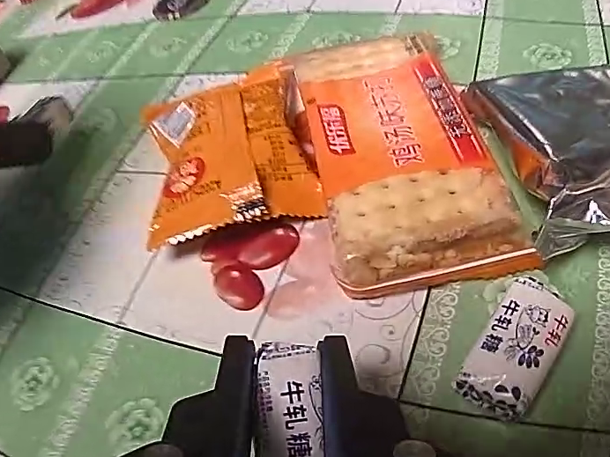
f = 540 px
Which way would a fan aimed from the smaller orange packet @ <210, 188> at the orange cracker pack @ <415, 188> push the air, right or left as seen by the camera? Right.
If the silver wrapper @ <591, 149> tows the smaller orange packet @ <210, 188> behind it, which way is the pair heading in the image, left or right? Right.
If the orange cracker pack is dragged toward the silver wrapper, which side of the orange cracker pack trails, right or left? Left.
